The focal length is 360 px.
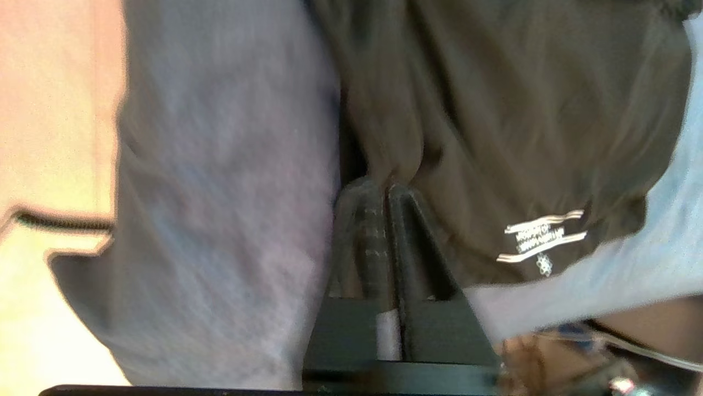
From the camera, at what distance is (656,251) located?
0.478 m

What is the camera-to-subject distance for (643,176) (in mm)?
364

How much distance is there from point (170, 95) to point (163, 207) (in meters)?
0.067

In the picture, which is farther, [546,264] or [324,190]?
[546,264]

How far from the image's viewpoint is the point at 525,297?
40.4cm

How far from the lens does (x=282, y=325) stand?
0.236 m

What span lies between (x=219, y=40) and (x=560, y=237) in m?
0.327

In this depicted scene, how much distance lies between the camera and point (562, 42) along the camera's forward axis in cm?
29.0

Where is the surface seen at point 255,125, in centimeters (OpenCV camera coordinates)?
(-5.8, -4.7, 21.5)

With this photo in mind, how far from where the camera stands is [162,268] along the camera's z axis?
22.1 centimetres

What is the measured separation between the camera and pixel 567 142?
1.009 ft

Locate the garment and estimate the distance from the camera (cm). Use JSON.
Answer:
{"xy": [494, 110], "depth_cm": 25.8}

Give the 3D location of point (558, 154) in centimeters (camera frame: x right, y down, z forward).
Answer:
(17.6, -4.2, 30.2)

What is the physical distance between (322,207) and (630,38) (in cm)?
32.6

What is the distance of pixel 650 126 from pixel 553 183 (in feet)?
0.452

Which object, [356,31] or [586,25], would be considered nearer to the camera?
[356,31]

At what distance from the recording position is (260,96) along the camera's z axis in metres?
0.212
